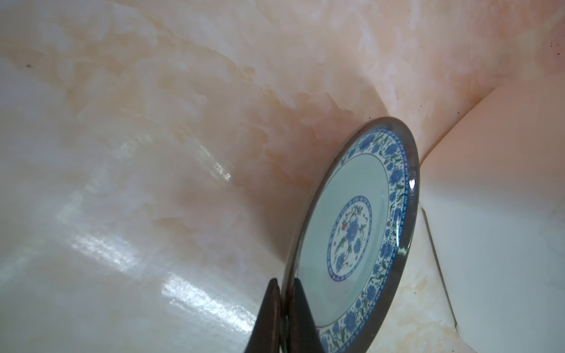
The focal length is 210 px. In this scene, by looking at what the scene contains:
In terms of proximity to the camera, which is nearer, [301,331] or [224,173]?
[301,331]

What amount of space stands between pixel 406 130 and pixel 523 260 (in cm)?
12.1

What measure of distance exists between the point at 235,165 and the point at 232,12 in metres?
0.081

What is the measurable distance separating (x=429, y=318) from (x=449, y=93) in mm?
242

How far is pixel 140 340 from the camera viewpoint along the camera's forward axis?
0.411 feet

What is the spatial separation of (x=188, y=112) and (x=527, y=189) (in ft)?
0.699

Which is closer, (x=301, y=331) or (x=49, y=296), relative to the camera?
(x=301, y=331)

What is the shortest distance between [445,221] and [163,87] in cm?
24.0

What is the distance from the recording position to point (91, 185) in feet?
0.339

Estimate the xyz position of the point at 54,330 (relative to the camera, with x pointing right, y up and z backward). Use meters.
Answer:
(-0.112, -0.071, -0.108)

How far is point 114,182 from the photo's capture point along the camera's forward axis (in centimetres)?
10.7

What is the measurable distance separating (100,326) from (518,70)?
1.511 ft

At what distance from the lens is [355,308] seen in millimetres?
152

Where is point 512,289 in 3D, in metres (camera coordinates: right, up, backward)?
(0.183, -0.083, -0.170)

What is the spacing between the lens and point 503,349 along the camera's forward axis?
0.731 ft

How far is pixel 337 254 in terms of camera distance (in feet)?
0.433

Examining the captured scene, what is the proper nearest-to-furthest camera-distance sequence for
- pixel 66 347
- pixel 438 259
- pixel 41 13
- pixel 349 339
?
pixel 41 13 → pixel 66 347 → pixel 349 339 → pixel 438 259

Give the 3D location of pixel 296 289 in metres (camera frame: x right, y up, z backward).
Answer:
(0.006, -0.041, -0.085)

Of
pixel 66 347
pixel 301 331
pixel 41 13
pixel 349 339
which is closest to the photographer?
pixel 301 331

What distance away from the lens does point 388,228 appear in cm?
16.4

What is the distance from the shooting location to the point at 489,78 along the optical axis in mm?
231

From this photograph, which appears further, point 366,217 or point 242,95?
point 366,217

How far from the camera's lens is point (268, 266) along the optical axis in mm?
152
